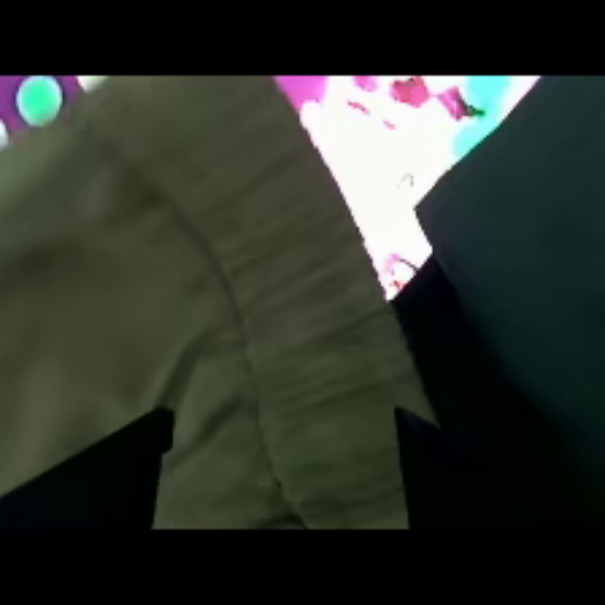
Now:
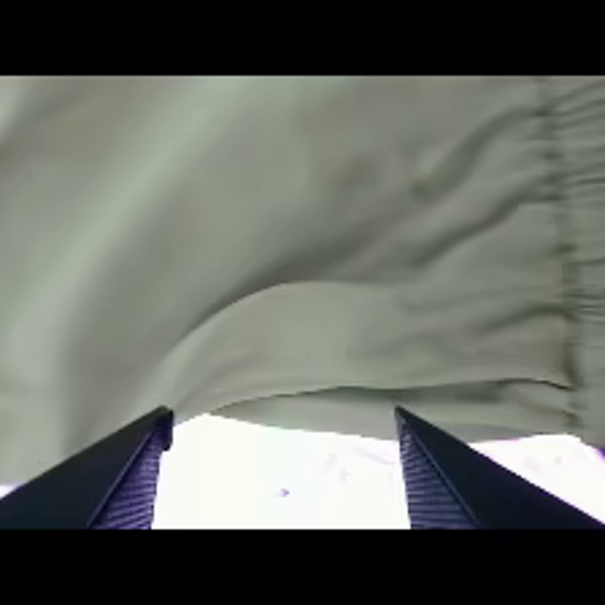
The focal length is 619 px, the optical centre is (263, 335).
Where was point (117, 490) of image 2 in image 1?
on the gripper
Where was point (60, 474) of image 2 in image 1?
on the gripper
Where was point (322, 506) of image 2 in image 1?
out of view
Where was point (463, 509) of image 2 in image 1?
on the gripper
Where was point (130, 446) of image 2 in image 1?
on the gripper
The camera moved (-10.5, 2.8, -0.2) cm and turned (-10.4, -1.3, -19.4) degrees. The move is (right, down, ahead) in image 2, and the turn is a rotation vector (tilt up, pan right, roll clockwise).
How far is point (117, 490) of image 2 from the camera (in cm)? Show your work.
Same point in image 1: it moves with the camera, so can't triangulate
Depth ≈ 12.4 cm
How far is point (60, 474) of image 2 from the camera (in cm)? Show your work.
Same point in image 1: it moves with the camera, so can't triangulate
Depth ≈ 12.1 cm
